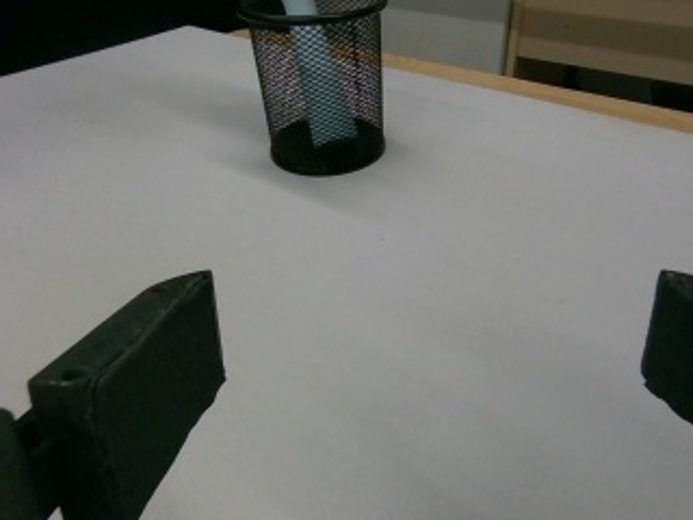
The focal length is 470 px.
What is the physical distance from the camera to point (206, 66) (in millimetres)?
516

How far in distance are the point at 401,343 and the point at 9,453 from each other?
16.1 cm

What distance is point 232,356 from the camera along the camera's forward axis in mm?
207

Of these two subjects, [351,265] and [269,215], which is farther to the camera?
[269,215]

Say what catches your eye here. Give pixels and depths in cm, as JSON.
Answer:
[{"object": "cup", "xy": [325, 87], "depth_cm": 28.5}]

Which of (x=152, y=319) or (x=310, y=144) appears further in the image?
(x=310, y=144)

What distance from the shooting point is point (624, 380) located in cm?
17.9

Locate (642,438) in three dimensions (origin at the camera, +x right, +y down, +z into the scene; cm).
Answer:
(10.7, 6.5, 16.0)

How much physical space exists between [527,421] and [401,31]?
162.5 centimetres

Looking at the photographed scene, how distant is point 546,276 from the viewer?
0.749 ft

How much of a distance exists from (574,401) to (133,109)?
423mm

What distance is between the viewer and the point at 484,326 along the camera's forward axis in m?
0.207

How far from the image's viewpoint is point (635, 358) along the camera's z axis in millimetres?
186

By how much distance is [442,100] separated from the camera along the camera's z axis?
16.08 inches

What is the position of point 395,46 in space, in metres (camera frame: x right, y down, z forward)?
(0.171, -0.737, 1.610)

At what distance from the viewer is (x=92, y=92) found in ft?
1.540

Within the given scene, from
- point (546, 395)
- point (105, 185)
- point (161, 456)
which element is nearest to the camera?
point (161, 456)

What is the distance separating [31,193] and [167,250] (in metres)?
0.128
